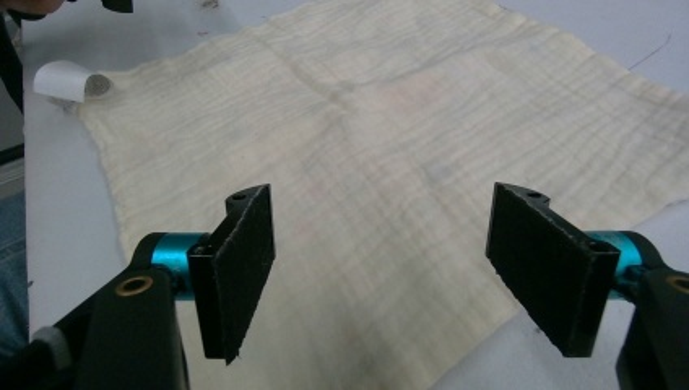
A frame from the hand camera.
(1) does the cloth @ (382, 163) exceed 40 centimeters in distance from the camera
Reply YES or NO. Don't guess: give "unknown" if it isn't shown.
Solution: NO
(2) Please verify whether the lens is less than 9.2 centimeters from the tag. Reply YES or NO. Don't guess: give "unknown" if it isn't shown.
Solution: NO
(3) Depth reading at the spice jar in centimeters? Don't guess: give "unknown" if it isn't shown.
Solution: unknown
